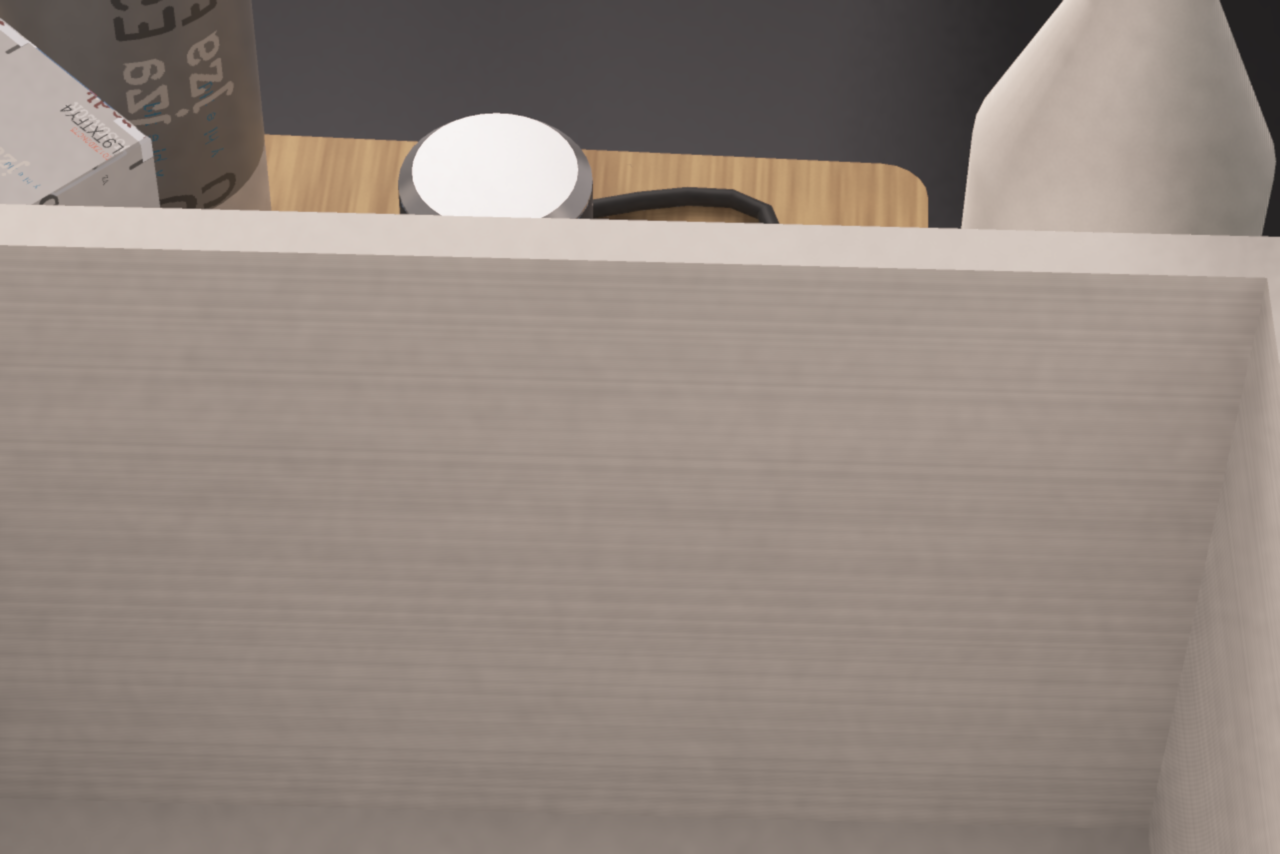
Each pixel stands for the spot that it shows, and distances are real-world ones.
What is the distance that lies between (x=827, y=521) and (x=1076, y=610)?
0.073 metres

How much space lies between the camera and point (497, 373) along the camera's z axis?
0.789 m

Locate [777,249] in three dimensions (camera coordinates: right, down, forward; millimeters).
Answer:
(32, -41, 763)

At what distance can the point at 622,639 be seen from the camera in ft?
2.832

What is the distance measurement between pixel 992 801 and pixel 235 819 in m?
0.208

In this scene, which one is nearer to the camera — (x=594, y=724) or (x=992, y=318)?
(x=992, y=318)

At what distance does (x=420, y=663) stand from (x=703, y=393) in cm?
12.9

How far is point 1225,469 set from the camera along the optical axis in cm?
80.8

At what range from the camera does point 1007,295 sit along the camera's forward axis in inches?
30.13

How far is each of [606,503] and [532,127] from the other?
13.9 centimetres

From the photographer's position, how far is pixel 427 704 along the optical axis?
0.886 metres

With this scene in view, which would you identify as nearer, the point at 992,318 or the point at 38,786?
the point at 992,318

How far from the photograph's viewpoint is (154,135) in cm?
99.4

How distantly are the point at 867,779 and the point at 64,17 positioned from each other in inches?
12.48

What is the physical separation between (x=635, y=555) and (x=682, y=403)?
0.058 meters

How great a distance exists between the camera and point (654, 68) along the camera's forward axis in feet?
7.562

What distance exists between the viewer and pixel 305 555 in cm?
84.1

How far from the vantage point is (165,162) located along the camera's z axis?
3.292 ft

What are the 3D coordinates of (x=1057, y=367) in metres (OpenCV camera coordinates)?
(0.098, -0.014, 0.783)

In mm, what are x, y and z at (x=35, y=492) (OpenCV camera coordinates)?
(-150, 16, 825)

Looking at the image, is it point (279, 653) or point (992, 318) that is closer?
point (992, 318)
